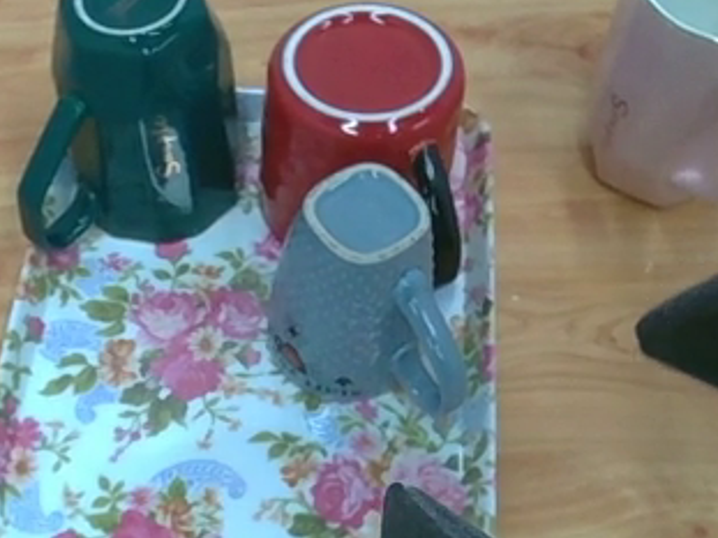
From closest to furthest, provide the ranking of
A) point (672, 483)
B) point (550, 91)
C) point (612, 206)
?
point (672, 483)
point (612, 206)
point (550, 91)

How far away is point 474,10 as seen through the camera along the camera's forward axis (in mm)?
590

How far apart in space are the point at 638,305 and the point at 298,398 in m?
0.162

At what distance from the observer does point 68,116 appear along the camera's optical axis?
16.53 inches

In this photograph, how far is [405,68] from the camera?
434 millimetres

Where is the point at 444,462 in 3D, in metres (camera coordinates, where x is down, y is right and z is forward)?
(0.082, 0.034, 0.426)

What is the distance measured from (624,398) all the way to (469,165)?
13.8 centimetres

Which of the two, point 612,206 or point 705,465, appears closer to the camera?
point 705,465

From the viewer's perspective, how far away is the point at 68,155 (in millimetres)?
433

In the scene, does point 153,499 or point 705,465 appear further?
point 705,465

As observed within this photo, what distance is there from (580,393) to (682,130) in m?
0.118

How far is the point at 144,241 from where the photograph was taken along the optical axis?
18.79 inches

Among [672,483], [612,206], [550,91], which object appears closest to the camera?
[672,483]

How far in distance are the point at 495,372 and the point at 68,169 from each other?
0.673 ft

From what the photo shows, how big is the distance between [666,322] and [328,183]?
0.562ft

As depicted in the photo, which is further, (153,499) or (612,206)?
(612,206)

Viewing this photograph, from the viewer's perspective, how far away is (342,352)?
0.407 m

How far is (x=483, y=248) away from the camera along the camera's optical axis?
18.93 inches

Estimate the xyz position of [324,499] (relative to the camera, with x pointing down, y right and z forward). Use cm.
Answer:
(9.5, -1.5, 41.1)

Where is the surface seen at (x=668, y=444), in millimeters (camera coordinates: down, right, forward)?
(75, 127, 443)

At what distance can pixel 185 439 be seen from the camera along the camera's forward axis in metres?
0.421

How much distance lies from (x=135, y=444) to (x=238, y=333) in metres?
0.071

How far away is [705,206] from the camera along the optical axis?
520mm
